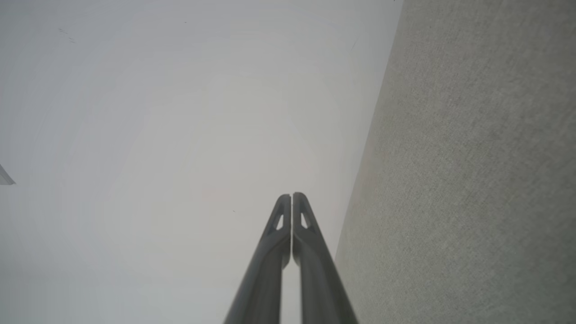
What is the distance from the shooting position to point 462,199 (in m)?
0.17

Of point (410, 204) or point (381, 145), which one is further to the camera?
point (381, 145)

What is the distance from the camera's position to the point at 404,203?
249 millimetres

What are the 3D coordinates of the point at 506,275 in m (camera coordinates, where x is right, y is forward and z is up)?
(0.135, 0.131, -0.071)

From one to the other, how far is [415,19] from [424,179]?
0.19 metres

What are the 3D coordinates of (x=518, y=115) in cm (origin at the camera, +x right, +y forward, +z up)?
(13.5, 12.5, 2.6)

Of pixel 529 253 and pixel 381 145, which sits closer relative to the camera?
pixel 529 253

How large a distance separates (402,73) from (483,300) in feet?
0.80

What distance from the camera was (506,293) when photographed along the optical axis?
13.0 centimetres

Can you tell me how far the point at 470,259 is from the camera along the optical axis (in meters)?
0.16

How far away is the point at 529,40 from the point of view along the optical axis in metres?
0.12

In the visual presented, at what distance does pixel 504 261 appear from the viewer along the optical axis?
5.21 inches

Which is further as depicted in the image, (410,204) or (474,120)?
(410,204)

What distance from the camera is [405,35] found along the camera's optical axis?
0.28 metres

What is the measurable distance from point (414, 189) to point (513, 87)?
0.418 ft

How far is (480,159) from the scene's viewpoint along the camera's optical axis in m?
0.15

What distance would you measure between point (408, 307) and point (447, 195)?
13.7 centimetres

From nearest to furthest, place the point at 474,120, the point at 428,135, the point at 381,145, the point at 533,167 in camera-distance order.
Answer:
1. the point at 533,167
2. the point at 474,120
3. the point at 428,135
4. the point at 381,145

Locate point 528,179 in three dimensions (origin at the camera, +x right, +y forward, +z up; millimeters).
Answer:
(135, 119, -11)

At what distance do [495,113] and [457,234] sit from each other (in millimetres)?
93

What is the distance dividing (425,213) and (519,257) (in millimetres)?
87

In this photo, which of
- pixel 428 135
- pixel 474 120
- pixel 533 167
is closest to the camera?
pixel 533 167

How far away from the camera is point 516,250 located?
12.5cm
